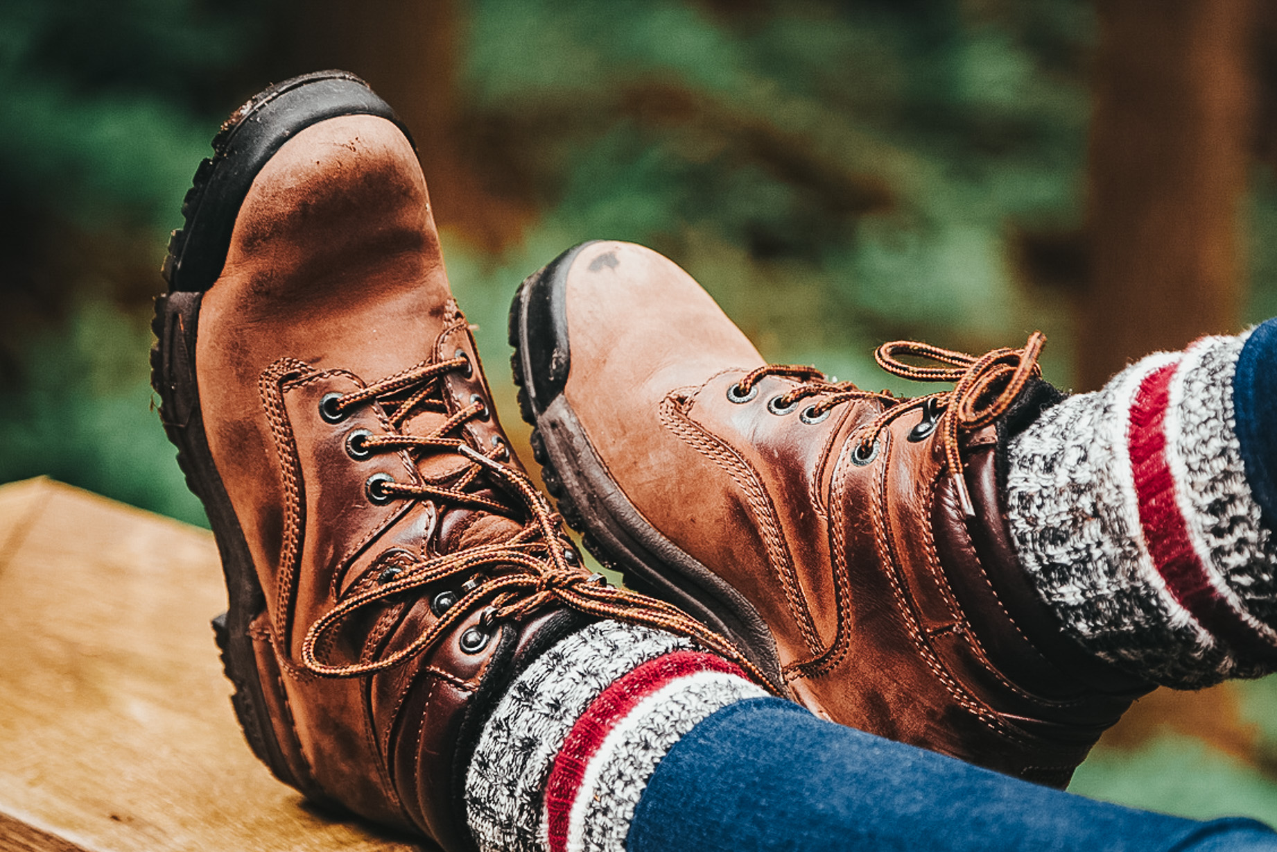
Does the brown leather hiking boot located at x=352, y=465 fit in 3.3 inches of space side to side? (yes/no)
No
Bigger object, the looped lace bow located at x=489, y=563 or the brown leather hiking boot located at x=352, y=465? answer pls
The brown leather hiking boot
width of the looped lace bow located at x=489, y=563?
3.3 inches
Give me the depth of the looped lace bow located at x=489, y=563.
18.6 inches
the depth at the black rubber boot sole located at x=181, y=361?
20.9 inches
